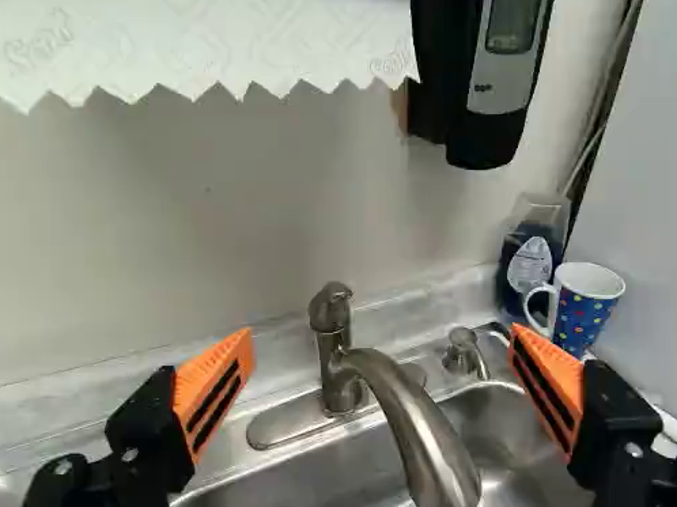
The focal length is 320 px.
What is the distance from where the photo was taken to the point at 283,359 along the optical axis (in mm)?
514

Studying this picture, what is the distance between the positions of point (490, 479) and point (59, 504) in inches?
24.00

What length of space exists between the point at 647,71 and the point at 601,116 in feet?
0.352

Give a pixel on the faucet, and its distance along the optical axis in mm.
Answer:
(423, 441), 221 mm

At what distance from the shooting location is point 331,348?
1.283ft

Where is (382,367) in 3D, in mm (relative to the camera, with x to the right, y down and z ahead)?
(38, 97, 272)

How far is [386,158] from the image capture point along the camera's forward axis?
0.423m

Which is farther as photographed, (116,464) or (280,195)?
(280,195)

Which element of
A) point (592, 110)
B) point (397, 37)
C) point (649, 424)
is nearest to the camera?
point (649, 424)

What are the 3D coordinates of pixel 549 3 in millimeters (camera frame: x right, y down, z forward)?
(202, -240, 287)

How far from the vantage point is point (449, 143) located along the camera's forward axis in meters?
0.349

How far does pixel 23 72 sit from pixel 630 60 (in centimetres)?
56.7

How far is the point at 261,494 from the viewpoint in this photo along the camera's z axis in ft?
1.406

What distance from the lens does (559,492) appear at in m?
0.417

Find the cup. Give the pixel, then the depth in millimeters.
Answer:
(583, 314), 416 millimeters

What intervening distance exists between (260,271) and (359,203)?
0.164m

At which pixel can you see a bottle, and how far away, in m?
[529, 260], 0.478 m

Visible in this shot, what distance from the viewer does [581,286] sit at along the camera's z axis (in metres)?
0.429

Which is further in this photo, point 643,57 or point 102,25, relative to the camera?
point 643,57

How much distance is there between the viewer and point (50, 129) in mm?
331
